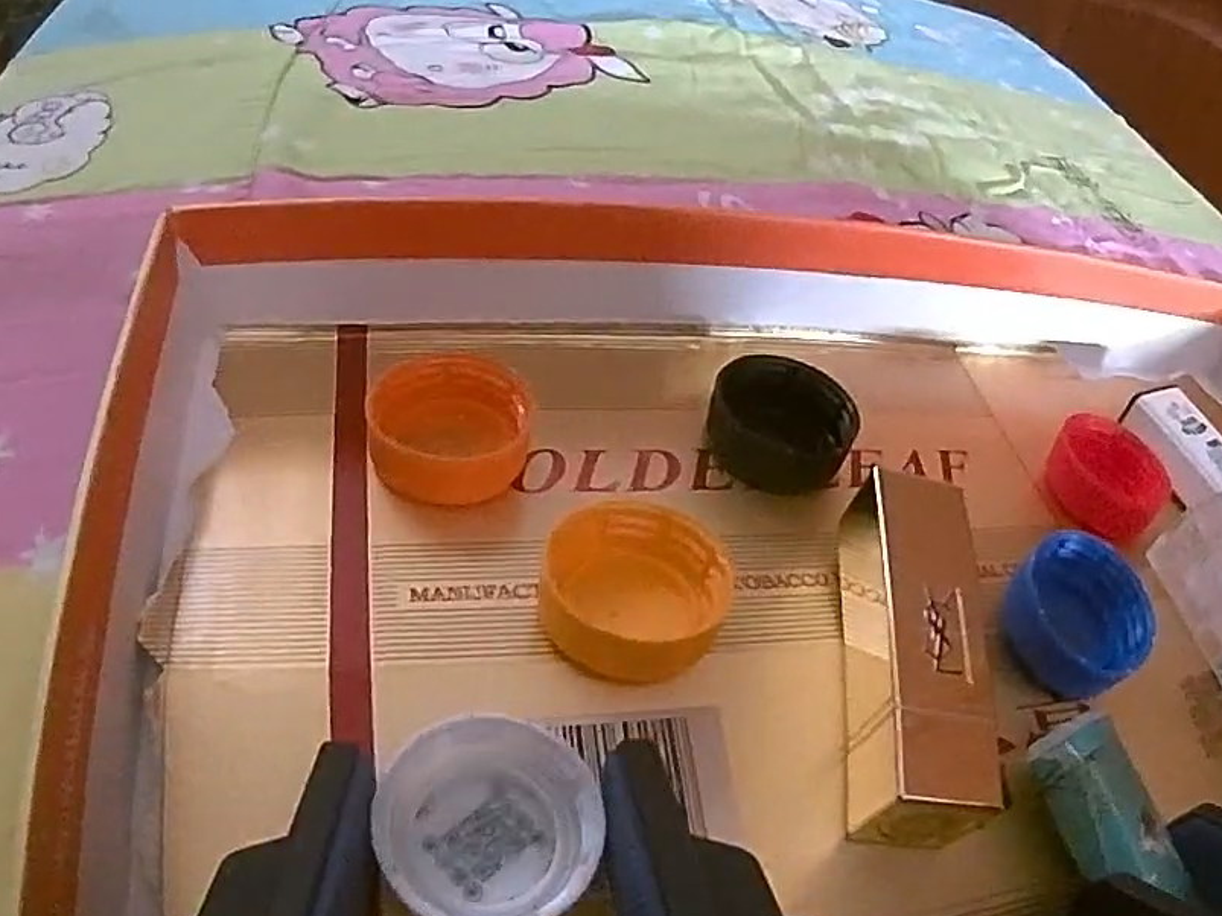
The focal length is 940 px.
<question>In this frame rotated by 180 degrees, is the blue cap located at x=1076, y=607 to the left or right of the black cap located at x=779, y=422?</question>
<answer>left</answer>
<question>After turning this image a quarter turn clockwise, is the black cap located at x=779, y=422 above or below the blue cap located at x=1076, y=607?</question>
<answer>above</answer>
